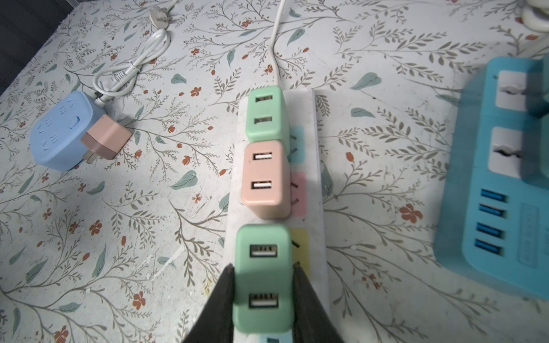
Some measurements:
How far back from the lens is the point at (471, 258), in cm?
It's 11 centimetres away.
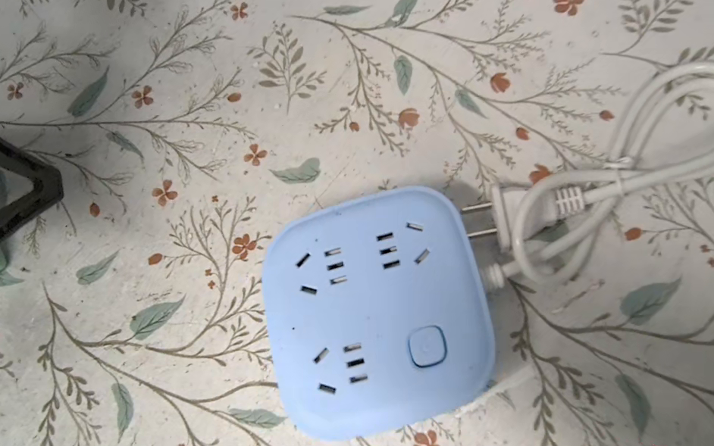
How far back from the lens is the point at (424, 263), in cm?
It's 23 centimetres away.
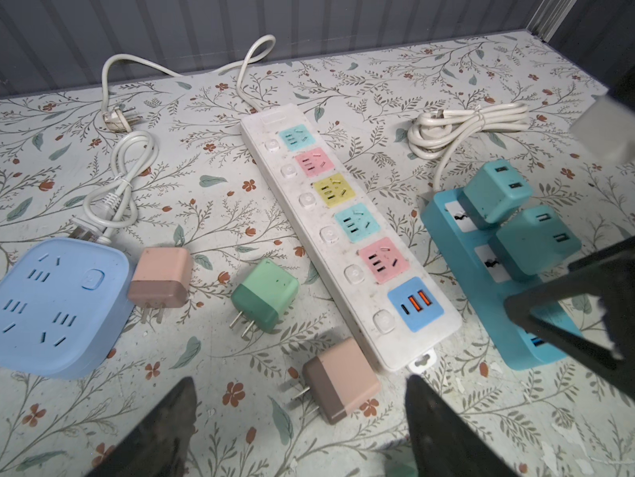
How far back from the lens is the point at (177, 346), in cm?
It's 22 centimetres away.
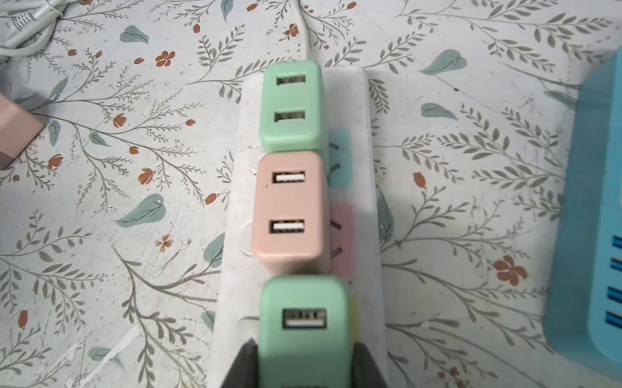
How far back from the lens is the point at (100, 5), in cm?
It's 29 centimetres away.
